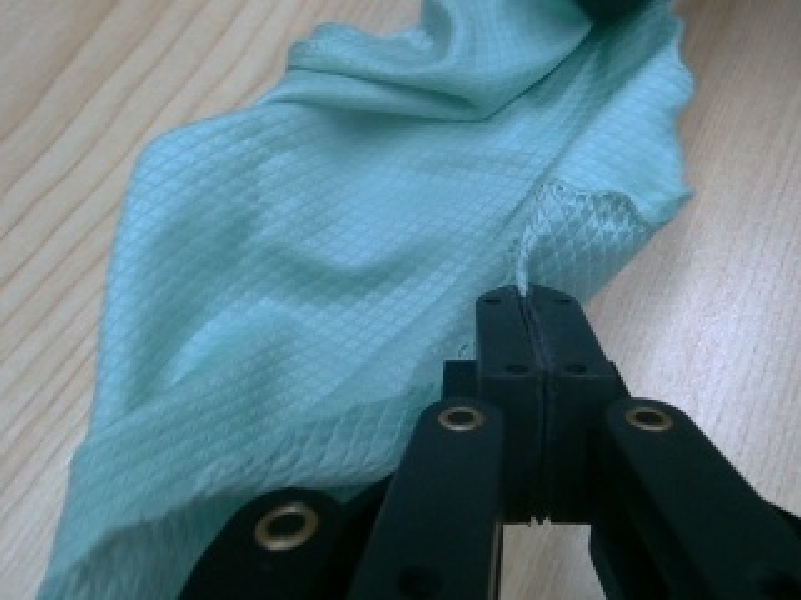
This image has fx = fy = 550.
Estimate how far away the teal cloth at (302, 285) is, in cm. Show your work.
Physical size ≈ 14.9 cm
Endpoints: (91, 429), (680, 28)
Size in pixels = sqrt((680 - 91)^2 + (429 - 28)^2) = 713 px
Distance from the camera = focal length * physical size / size in pixels = 550 * 14.9 / 713 = 11.5 cm
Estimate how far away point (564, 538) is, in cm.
11.3
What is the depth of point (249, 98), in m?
0.149
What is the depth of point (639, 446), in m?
0.066
